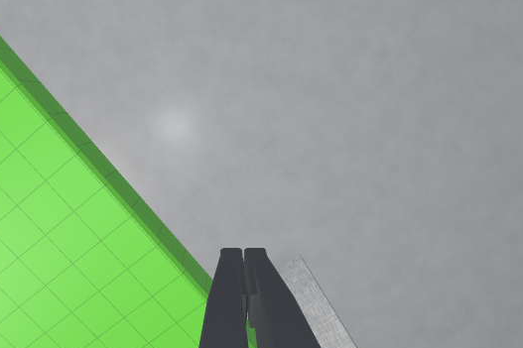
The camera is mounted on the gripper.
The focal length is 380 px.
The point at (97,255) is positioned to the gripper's left.
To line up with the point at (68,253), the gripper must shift left.
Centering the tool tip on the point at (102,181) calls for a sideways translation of 63 millimeters to the left.
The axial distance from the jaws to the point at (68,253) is 61 millimeters.
